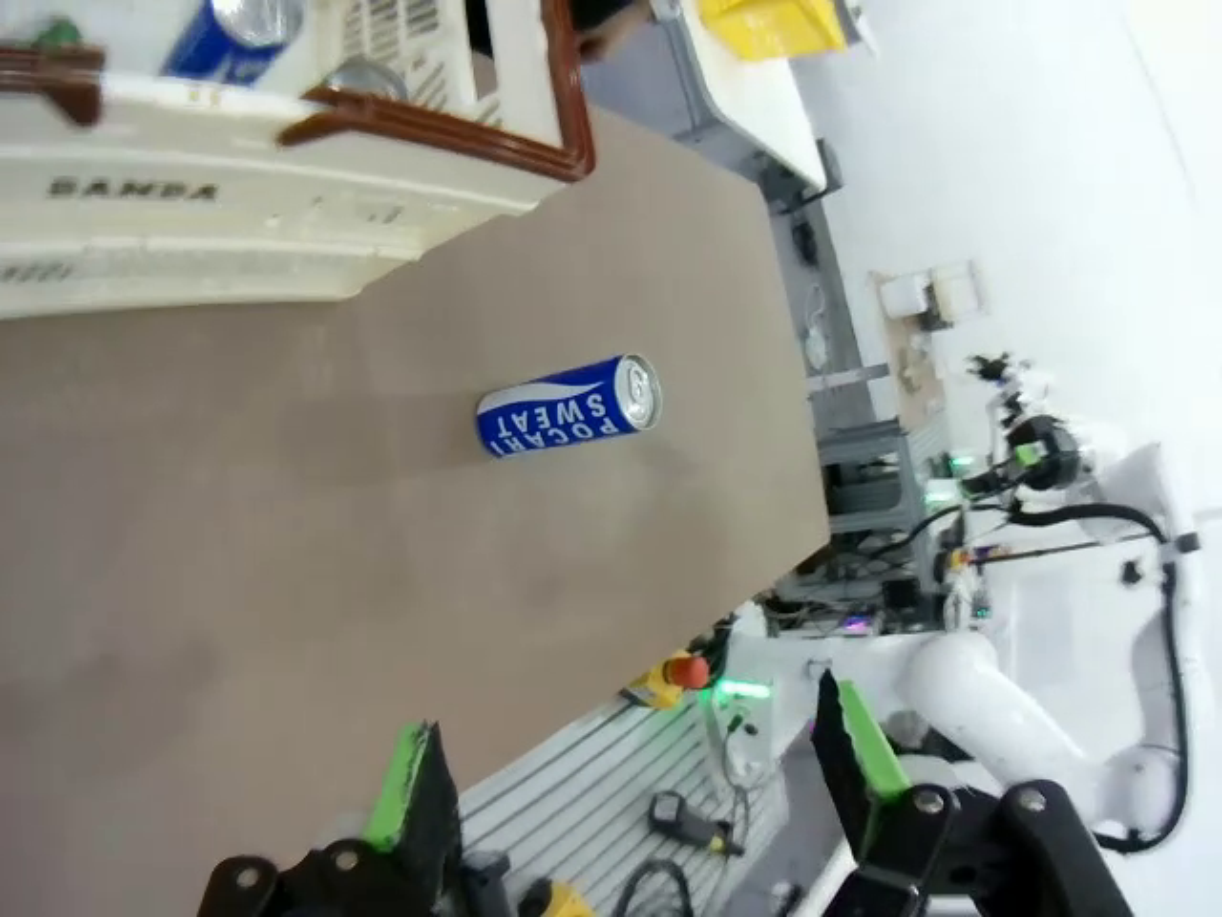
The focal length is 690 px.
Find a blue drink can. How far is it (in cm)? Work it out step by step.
Location: (604, 400)
Endpoints: (560, 373), (577, 441)
Size in pixels = √((577 - 560)² + (441 - 373)²) = 70 px
Actual size ≈ 4.7 cm
Distance = focal length · actual size / size in pixels = 690 · 4.7 / 70 = 46.3 cm
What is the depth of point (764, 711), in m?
0.924
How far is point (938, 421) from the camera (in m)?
2.703
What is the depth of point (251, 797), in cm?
32.1
